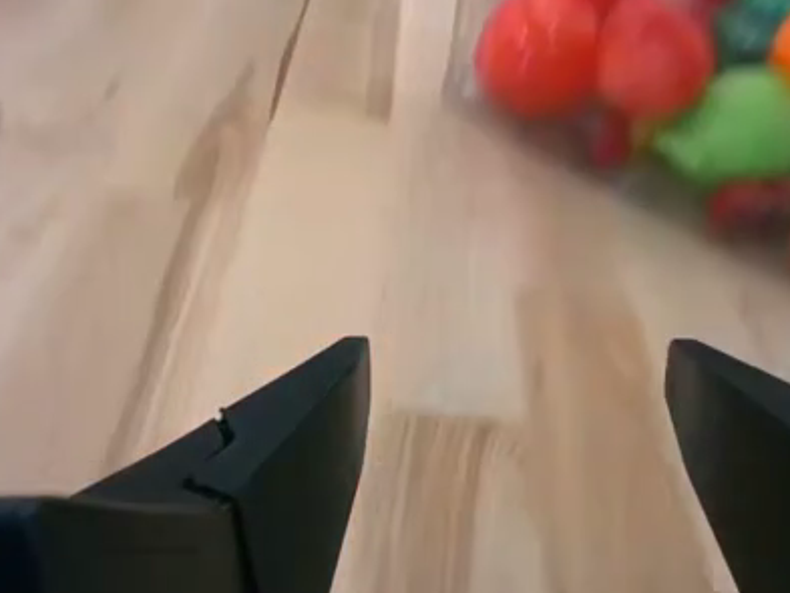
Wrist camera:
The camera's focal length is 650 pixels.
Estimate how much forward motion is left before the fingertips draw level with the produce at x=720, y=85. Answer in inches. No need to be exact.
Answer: 6
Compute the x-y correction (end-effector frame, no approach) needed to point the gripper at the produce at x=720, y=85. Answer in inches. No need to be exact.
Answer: 4 right, then 1 up
